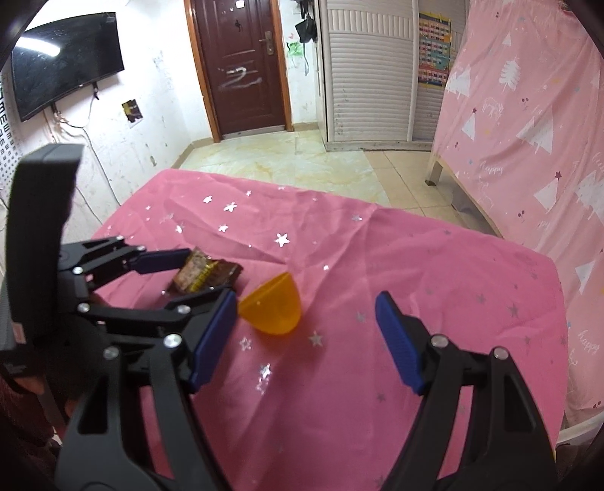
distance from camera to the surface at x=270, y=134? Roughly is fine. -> 230 centimetres.
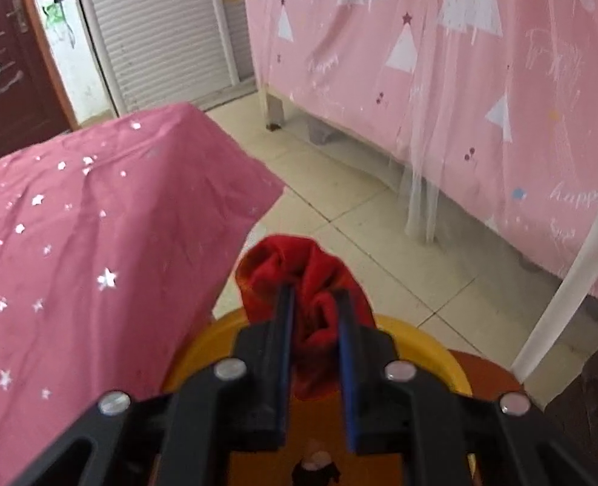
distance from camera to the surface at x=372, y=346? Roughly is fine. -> 9 centimetres.
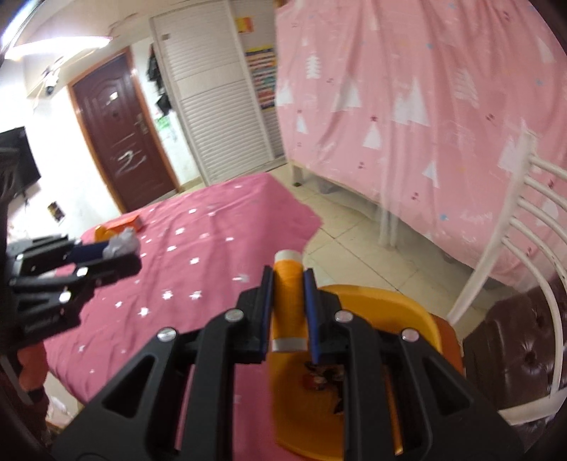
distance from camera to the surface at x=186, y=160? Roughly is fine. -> 237 centimetres.
